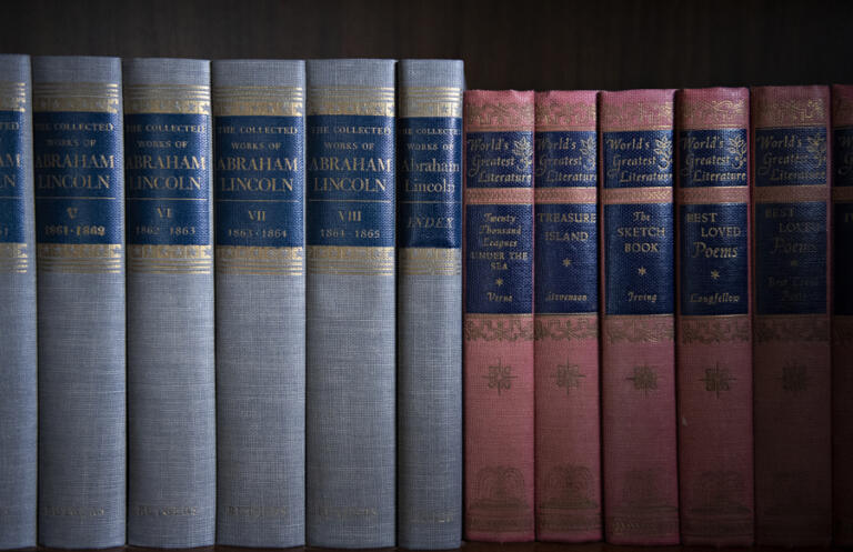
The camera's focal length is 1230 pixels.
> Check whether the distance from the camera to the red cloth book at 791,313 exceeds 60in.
Nope
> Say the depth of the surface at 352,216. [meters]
0.60m
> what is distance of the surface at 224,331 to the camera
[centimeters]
61cm
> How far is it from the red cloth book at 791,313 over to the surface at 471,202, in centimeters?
17cm
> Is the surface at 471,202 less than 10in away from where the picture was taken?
Nope
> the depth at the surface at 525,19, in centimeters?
71cm
